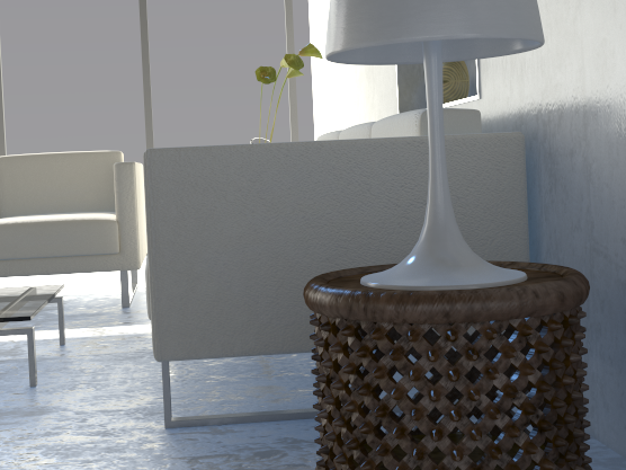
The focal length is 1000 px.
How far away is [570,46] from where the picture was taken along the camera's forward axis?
192 centimetres

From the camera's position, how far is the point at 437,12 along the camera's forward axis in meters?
1.44

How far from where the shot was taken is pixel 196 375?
2645mm

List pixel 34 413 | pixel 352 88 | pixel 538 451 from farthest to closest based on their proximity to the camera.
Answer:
pixel 352 88 > pixel 34 413 > pixel 538 451

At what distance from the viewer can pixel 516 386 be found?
4.76 ft

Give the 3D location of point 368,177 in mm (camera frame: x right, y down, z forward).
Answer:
(115, -120, 2083)

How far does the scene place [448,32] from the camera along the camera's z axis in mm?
1438

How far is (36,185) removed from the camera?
4.52 m

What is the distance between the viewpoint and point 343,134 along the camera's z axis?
10.3 ft

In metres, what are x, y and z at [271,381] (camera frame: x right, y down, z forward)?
(-0.10, 0.37, 2.54)

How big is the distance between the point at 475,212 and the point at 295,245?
39 centimetres

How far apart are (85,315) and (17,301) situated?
3.40 feet

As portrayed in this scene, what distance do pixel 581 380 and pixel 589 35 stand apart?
0.65 metres

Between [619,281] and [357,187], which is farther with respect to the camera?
[357,187]

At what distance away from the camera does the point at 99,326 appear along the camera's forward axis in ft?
11.7

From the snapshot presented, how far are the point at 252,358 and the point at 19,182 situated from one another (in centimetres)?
212

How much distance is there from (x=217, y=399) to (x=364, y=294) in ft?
3.26

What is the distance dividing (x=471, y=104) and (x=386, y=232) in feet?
2.12

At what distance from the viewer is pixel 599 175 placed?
1830mm

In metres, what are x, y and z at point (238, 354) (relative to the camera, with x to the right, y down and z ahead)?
(-0.16, 0.25, 2.07)

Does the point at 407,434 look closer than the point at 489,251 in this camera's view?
Yes

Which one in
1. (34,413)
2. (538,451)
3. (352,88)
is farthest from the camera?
(352,88)

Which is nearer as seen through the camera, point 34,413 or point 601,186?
point 601,186
